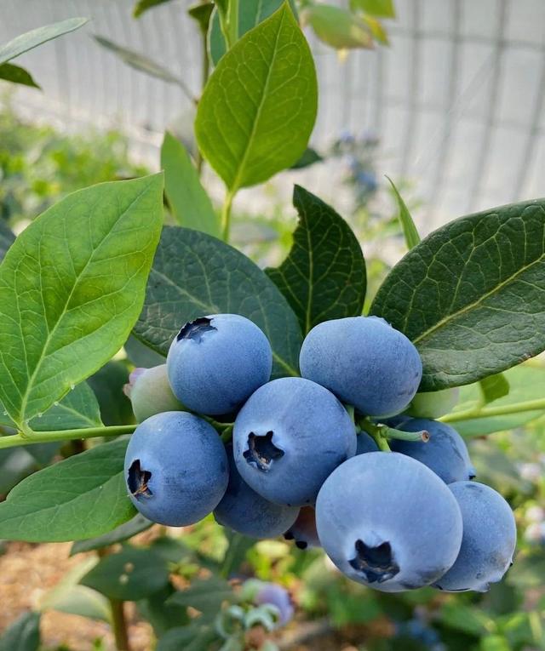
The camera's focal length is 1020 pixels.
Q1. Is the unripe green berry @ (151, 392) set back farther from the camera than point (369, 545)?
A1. Yep

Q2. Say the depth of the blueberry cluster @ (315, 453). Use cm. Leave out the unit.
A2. 12

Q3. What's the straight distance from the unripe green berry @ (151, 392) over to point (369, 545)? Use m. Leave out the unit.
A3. 0.04

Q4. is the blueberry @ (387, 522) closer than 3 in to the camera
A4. Nope

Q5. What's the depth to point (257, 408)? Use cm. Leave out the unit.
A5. 13

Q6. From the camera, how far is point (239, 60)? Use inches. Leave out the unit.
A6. 6

